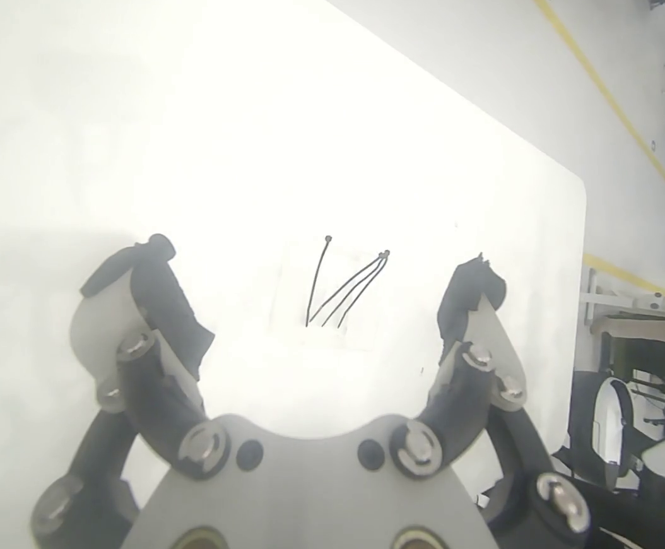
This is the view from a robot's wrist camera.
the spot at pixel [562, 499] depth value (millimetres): 68
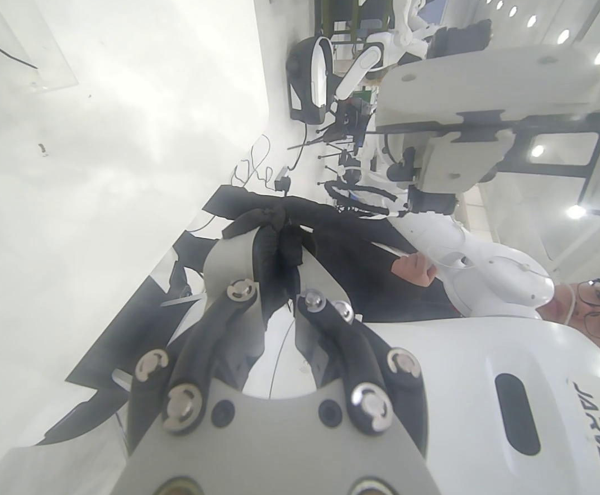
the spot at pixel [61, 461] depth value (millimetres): 902
